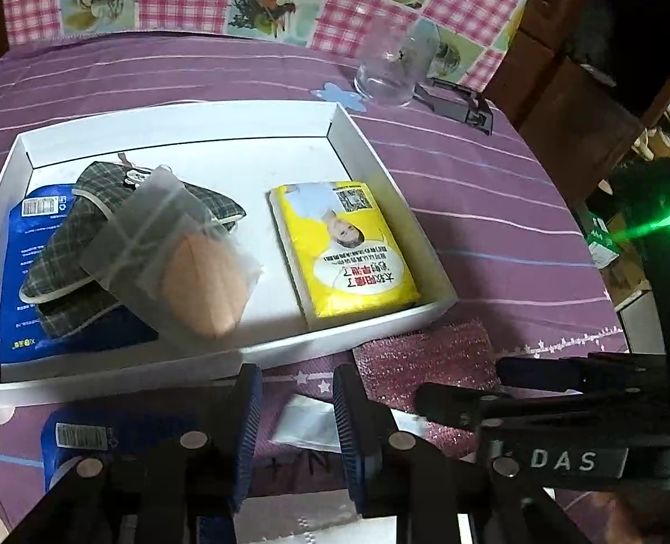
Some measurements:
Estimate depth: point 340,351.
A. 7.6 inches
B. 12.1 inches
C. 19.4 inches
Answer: A
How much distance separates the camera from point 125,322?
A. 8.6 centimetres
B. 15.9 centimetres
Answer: B
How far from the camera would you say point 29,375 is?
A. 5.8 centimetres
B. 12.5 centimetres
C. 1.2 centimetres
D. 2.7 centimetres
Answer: B
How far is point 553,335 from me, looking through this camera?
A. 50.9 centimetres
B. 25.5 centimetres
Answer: B
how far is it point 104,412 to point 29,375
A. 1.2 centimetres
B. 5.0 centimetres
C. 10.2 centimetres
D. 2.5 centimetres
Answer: B
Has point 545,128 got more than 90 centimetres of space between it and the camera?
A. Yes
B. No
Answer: B
